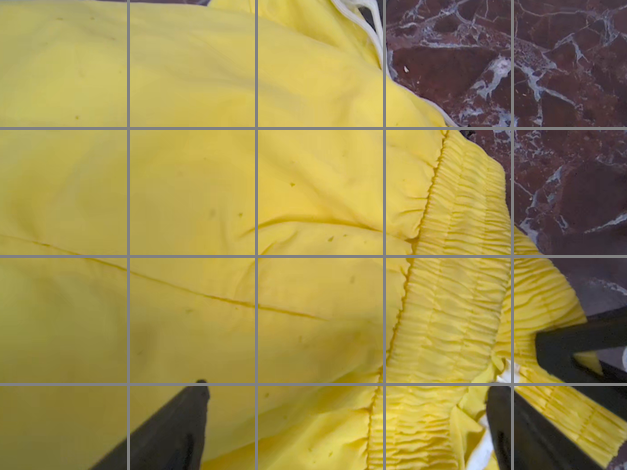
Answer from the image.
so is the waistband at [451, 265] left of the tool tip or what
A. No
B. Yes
A
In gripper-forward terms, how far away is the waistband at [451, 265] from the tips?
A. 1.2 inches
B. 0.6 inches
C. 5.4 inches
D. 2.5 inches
D
